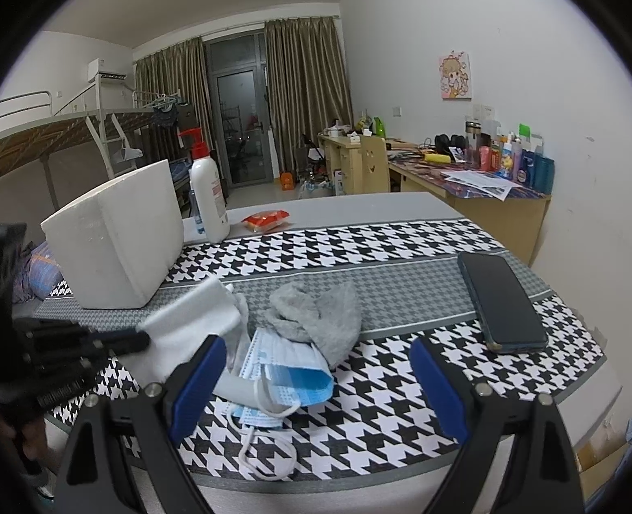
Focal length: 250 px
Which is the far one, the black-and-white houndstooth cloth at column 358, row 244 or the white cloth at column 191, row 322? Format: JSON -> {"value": "black-and-white houndstooth cloth"}
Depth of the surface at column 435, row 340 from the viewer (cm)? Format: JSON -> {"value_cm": 19.6}
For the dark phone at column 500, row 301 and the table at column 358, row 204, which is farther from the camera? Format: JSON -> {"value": "table"}
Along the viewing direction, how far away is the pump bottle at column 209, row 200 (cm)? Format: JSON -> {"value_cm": 36.7}
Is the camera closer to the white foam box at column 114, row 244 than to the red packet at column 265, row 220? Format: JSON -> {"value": true}
